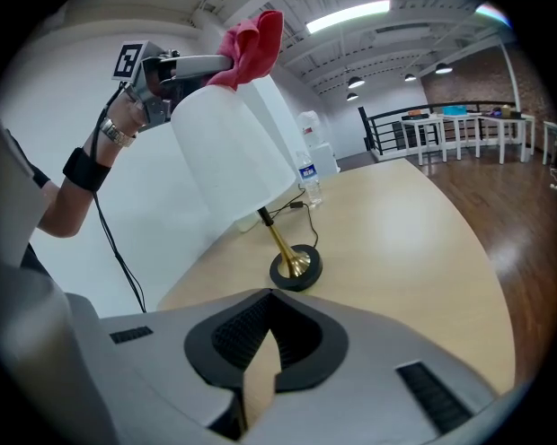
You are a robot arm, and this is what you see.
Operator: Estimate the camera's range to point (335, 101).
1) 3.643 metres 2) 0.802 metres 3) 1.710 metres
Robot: 1
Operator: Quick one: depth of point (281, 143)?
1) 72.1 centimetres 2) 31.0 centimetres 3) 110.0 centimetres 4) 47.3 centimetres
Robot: 3
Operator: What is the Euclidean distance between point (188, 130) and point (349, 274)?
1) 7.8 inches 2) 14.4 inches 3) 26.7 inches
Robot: 2
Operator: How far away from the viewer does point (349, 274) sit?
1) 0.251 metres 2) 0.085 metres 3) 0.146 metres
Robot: 1
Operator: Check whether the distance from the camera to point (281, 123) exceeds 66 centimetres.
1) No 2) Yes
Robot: 2
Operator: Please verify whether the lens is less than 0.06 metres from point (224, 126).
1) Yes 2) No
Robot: 2
